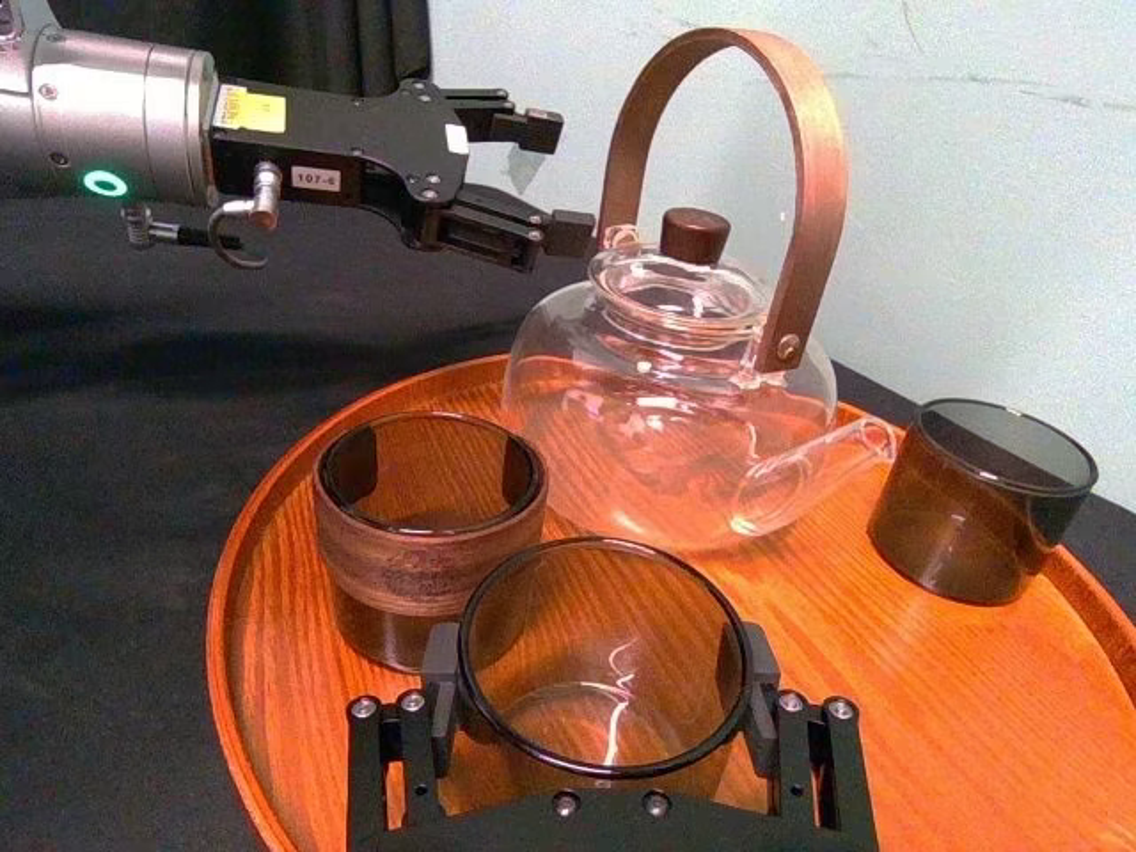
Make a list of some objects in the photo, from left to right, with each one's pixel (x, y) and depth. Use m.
1. clear glass teapot: [670, 396]; 0.257 m
2. orange wooden tray: [1014, 726]; 0.233 m

